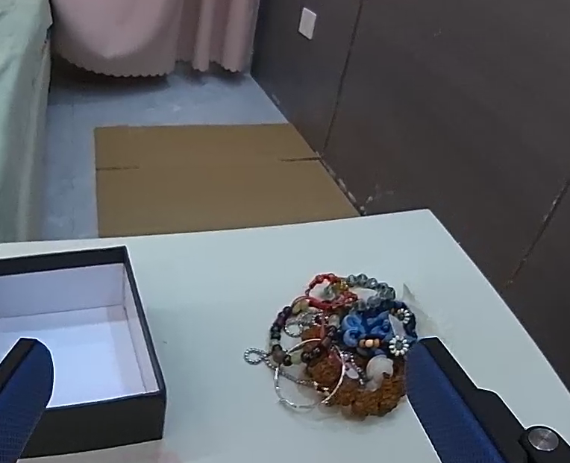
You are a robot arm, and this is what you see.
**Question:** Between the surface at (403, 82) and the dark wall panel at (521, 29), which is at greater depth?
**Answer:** the surface at (403, 82)

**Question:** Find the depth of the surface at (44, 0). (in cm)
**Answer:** about 103.8 cm

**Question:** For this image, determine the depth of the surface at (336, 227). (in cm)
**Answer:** about 45.1 cm

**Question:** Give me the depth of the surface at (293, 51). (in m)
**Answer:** about 1.494 m

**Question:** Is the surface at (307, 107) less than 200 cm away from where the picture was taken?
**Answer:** yes

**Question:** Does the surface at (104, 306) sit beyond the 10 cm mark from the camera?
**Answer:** yes

